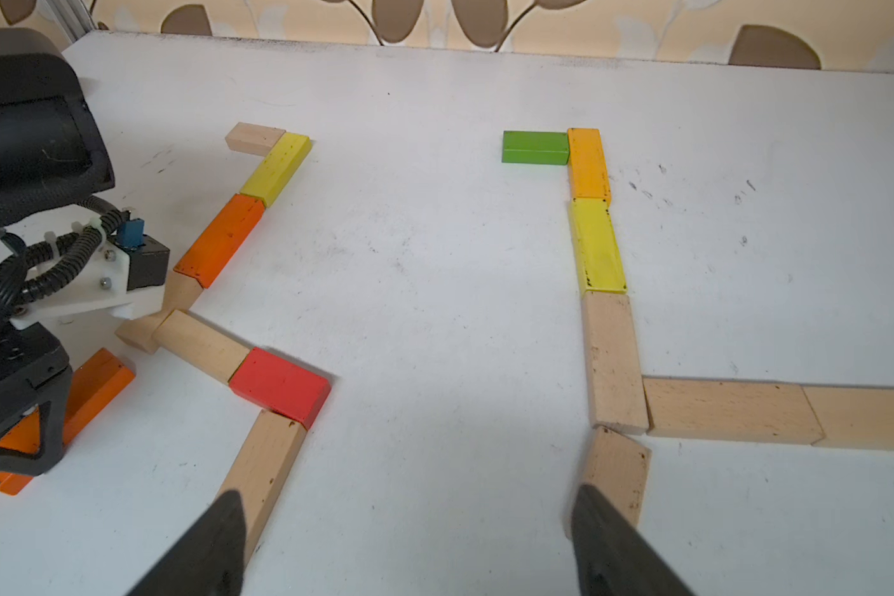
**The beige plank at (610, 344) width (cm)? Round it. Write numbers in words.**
three centimetres

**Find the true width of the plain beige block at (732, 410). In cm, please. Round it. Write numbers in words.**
three centimetres

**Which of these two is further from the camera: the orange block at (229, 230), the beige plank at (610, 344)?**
the orange block

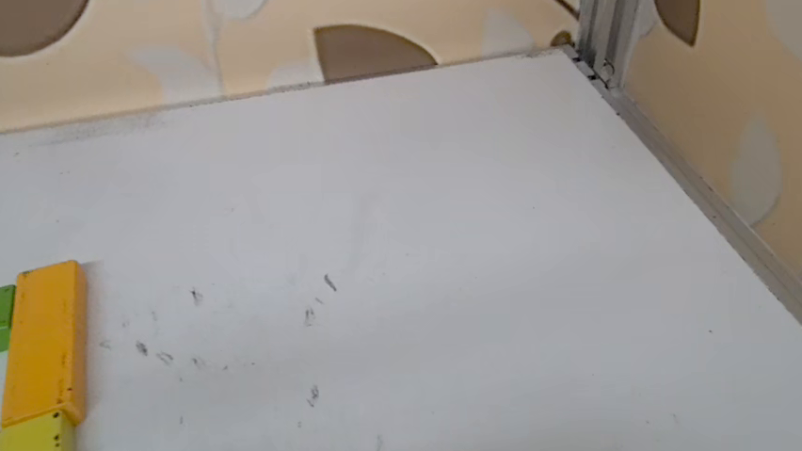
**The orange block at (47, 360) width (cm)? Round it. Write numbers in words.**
four centimetres

